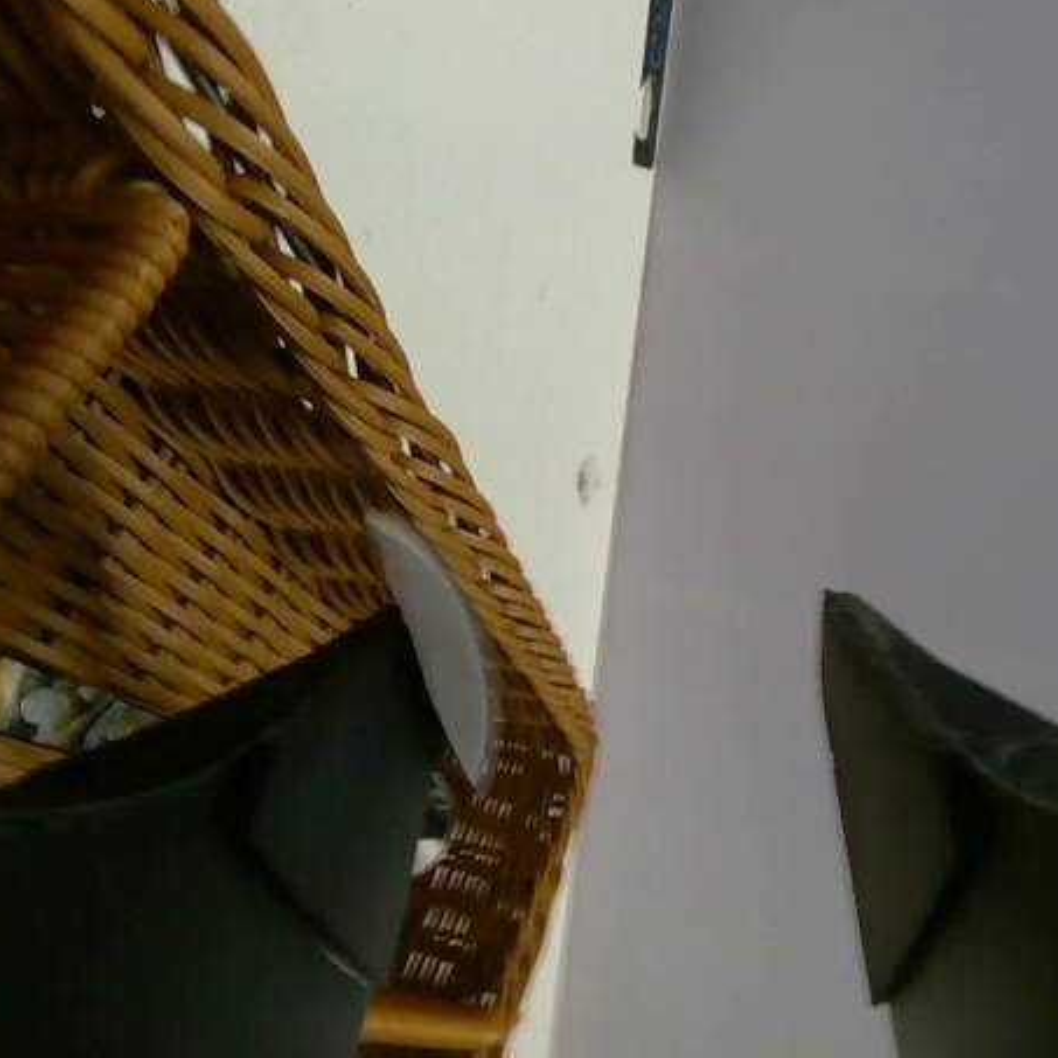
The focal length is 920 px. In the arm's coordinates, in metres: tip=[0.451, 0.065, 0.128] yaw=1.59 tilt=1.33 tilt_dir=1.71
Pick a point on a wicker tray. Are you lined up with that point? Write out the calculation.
Wicker tray: pixel (178, 402)
Going straight down, the gripper lands at: (93, 504)
Gap right in the picture ≈ 0.018 m
Gap up in the picture ≈ 0.013 m
Picture right, in the arm's axes = (cos(yaw), sin(yaw)) = (cos(1.59), sin(1.59)) = (-0.019, 1.000)
Picture up, in the arm's axes = (-sin(yaw), cos(yaw)) = (-1.000, -0.019)
Move = gap right * picture right + gap up * picture up = 0.018 * (-0.019, 1.000) + 0.013 * (-1.000, -0.019) = (-0.013, 0.018) m
Target = tip + move = (0.451, 0.065) + (-0.013, 0.018) = (0.438, 0.083) m
Length of the move = sqrt((-0.013)^2 + 0.018^2) = 0.022 m
Lined up (within 0.02 m)? 0.022 >= 0.02, so no
